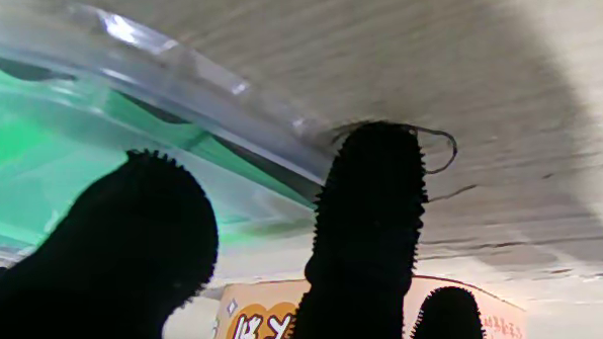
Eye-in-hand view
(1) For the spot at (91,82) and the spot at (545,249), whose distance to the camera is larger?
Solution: the spot at (545,249)
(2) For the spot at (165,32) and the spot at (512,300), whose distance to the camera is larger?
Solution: the spot at (512,300)
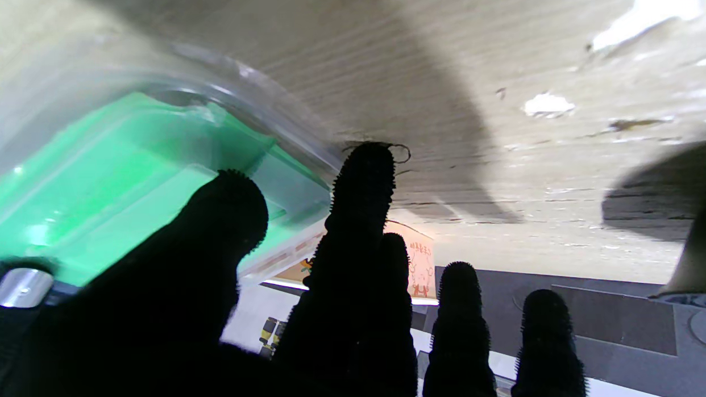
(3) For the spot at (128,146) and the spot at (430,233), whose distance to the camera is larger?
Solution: the spot at (430,233)
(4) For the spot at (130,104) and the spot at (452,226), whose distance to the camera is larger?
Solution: the spot at (452,226)
